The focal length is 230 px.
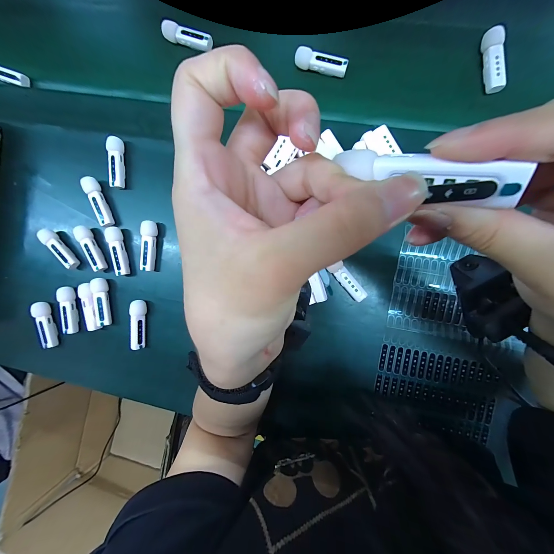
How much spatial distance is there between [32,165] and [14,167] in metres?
0.024

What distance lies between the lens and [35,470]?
0.494 m

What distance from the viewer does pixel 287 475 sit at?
18.5cm

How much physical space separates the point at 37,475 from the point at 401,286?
81.4 centimetres

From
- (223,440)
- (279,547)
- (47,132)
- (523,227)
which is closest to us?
(523,227)

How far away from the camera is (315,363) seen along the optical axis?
0.962ft

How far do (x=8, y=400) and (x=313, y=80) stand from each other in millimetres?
761

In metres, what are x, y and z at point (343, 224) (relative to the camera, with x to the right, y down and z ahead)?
(0.019, -0.015, 0.066)

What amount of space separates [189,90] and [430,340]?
31.9 cm

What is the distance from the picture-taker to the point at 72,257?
0.323 meters

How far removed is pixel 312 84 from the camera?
0.296m

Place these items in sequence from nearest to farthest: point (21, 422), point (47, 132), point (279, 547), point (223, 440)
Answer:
1. point (279, 547)
2. point (223, 440)
3. point (47, 132)
4. point (21, 422)

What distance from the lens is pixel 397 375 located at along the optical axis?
28.2 centimetres

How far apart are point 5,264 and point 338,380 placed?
1.663ft

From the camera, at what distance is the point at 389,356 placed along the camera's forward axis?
0.283 meters

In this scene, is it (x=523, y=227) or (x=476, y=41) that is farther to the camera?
(x=476, y=41)

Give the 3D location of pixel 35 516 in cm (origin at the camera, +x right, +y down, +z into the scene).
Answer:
(-52.0, 51.5, 50.1)

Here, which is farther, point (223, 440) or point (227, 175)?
point (223, 440)

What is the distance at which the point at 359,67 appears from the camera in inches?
11.32

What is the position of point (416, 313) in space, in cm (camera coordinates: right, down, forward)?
(16.5, 4.3, 27.7)

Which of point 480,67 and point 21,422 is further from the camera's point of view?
point 21,422

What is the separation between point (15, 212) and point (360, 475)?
53.5 cm

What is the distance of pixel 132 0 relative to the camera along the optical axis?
2.554 feet
